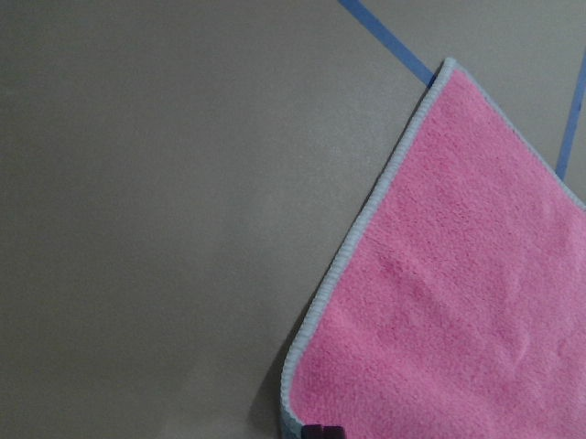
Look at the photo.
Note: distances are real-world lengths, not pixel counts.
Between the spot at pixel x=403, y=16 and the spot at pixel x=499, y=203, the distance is 12 cm.
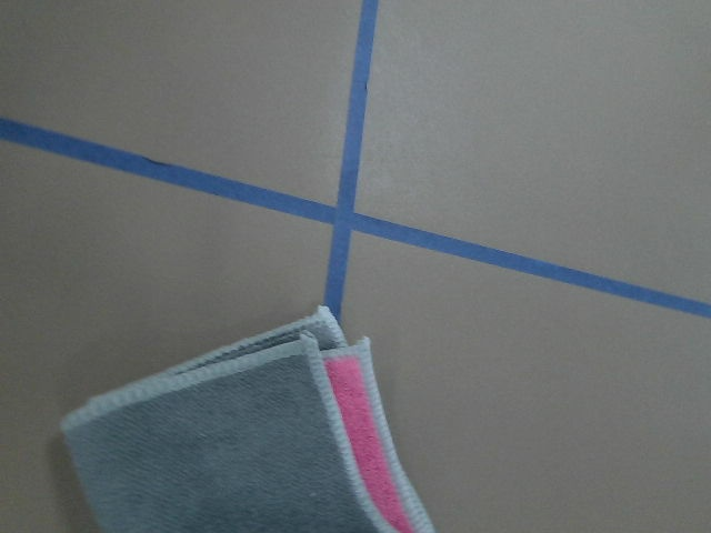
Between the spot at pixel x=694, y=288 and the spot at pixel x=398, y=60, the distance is 25 cm.
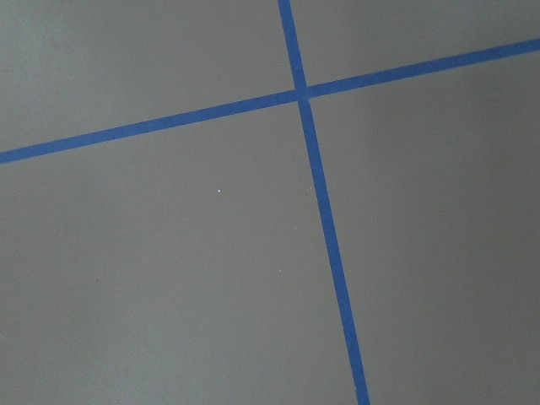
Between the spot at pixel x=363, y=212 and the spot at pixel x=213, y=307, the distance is 15 cm.
